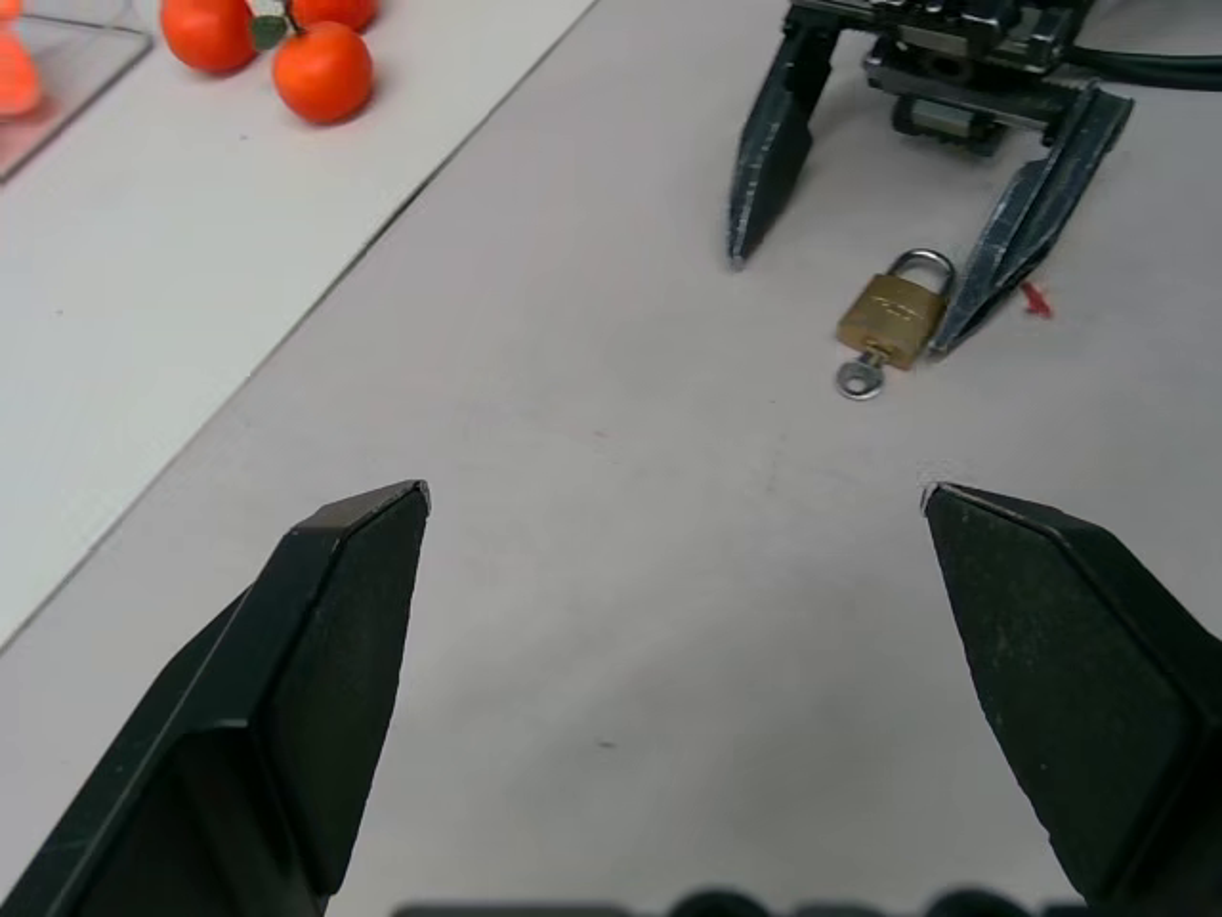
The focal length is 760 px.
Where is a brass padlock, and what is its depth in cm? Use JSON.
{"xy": [892, 319], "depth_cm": 21.1}
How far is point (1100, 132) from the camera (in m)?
0.20
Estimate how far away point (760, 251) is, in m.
0.24
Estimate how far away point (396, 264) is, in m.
0.27
